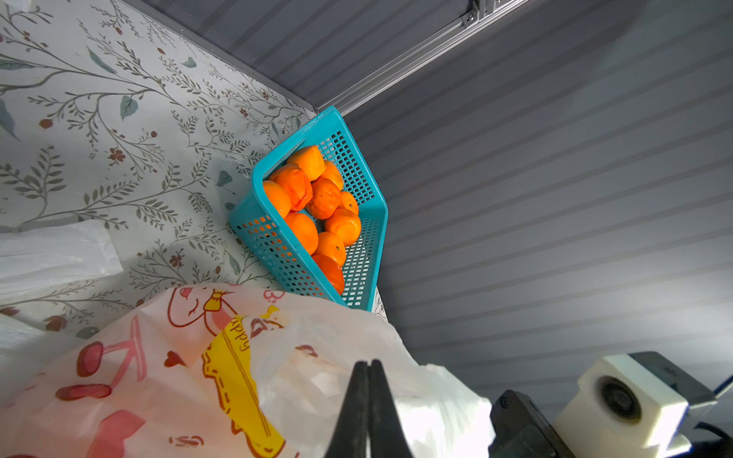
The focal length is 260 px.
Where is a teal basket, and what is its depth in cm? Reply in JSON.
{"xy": [375, 222], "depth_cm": 59.4}
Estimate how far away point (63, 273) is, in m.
0.197
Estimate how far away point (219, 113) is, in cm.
39.0
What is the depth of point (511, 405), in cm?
18.8
